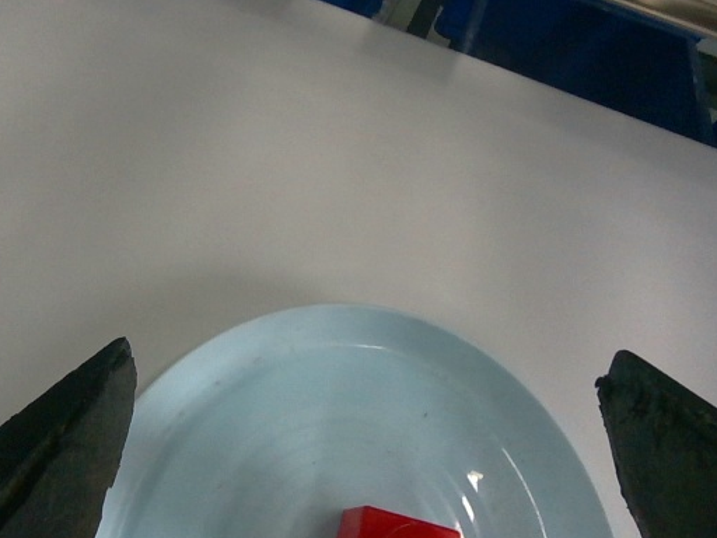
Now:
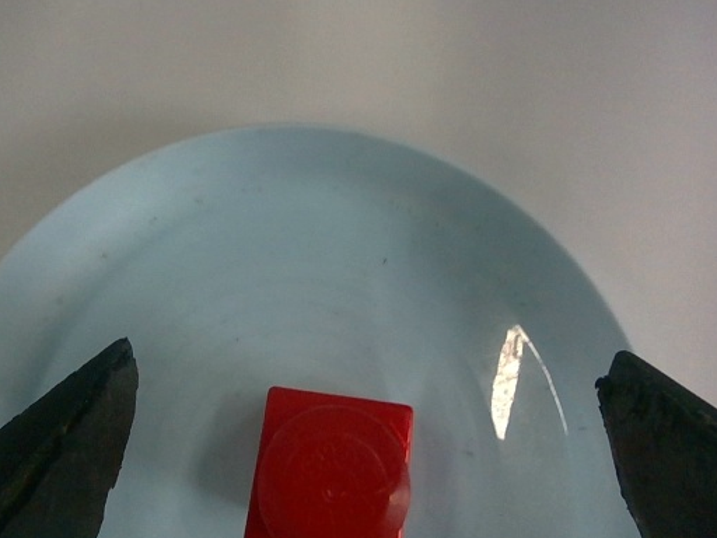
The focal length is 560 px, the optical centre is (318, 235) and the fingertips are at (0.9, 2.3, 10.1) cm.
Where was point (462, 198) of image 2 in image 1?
[487, 376]
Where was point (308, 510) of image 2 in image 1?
out of view
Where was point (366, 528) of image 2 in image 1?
out of view
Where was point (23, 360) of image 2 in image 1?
[149, 461]
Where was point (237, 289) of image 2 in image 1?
[316, 422]
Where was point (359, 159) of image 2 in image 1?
[416, 337]
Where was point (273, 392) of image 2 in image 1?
[365, 510]
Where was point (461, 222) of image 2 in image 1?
[483, 393]
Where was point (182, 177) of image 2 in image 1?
[287, 332]
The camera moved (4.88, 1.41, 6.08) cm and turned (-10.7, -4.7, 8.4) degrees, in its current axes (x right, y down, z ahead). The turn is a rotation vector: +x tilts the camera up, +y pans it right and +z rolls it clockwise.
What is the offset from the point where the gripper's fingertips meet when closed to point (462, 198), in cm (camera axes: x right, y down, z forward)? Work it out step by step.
Match in image 1: (487, 376)
Lens distortion: small
With the camera's turn undone = (487, 376) rotated by (10.7, 4.7, -8.4) degrees = (545, 242)
Parallax in x = 545 − 462 = 83 px
Pixels from centre = 545 − 318 = 227 px
Depth = (focal length × move right − pixels from centre × move ahead) ÷ parallax = (560 × 4.88 − 227 × 6.08) ÷ 83 = (2732.8 − 1380.16) ÷ 83 = 1352.64 ÷ 83 = 16.3 cm
Right of the camera = (x − centre x) × depth ÷ focal length = (462 − 318) × 16.3 ÷ 560 = 4.2 cm
Down from the camera = (y − centre y) × depth ÷ focal length = (198 − 235) × 16.3 ÷ 560 = -1.1 cm
Offset = (right, down, depth) − fingertips = (4.2, -1.1, 16.3) − (0.9, 2.3, 10.1) = (3.3, -3.4, 6.2) cm
Between the fingers? no
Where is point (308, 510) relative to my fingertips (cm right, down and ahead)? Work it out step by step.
Match in image 1: out of view, so can't triangulate
Depth by eye ≈ 9.4 cm
Right of the camera = (x − centre x) × depth ÷ focal length = (308 − 318) × 9.4 ÷ 560 = -0.2 cm
Down from the camera = (y − centre y) × depth ÷ focal length = (510 − 235) × 9.4 ÷ 560 = 4.6 cm
Offset = (right, down, depth) − fingertips = (-0.2, 4.6, 9.4) − (0.9, 2.3, 10.1) = (-1.1, 2.3, -0.7) cm
Between the fingers? maybe
